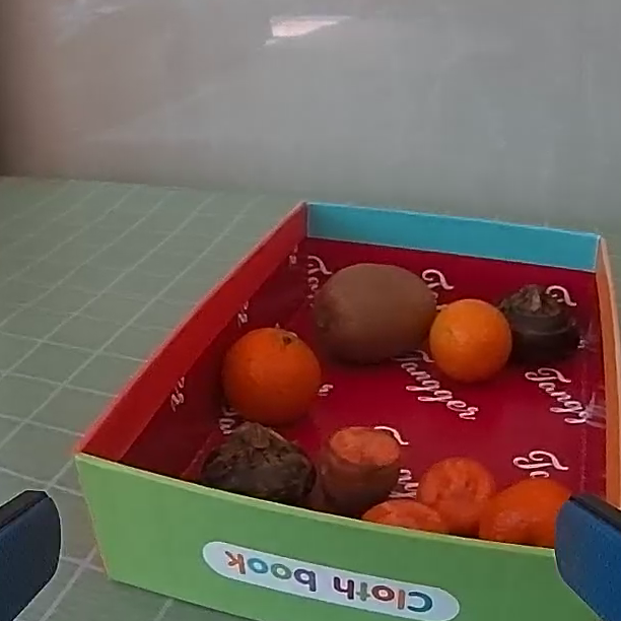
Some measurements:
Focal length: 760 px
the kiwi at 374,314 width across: 59 millimetres
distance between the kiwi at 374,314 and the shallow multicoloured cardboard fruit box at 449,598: 172 millimetres
